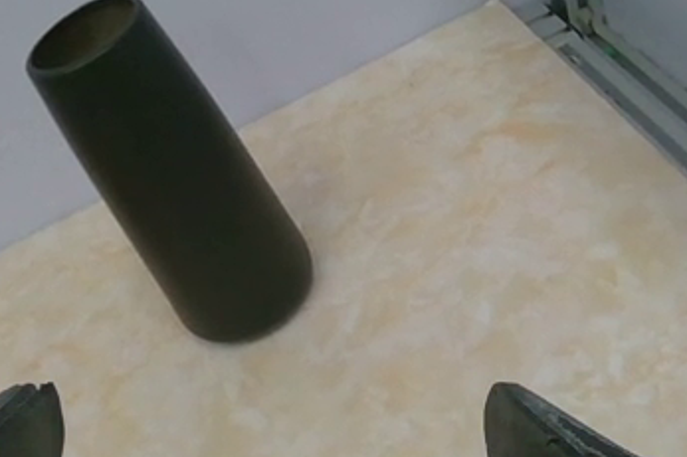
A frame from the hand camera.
### How wide is the vase at [191, 198], for grasping purposes in centimetres?
8.2 centimeters

### How long is the vase at [191, 198] in centimetres?
22.3 centimeters

